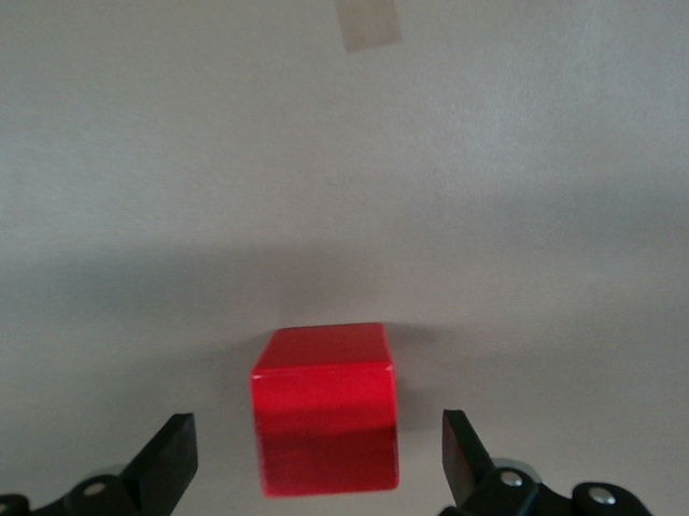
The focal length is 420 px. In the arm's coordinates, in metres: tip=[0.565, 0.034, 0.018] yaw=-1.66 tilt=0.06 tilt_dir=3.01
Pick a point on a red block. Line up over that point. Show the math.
Red block: pixel (321, 378)
Where the gripper would land: (322, 420)
Gap right in the image ≈ 0.002 m
Gap up in the image ≈ 0.026 m
Image right, in the arm's axes = (cos(yaw), sin(yaw)) = (cos(-1.66), sin(-1.66)) = (-0.089, -0.996)
Image up, in the arm's axes = (-sin(yaw), cos(yaw)) = (0.996, -0.089)
Move = gap right × image right + gap up × image up = 0.002 × (-0.089, -0.996) + 0.026 × (0.996, -0.089) = (0.026, -0.004) m
Goal = tip + move = (0.565, 0.034) + (0.026, -0.004) = (0.591, 0.030) m
Distance to move = √(0.026² + (-0.004)²) = 0.026 m
Lined up already (within 0.02 m)? 0.026 ≥ 0.02, so no
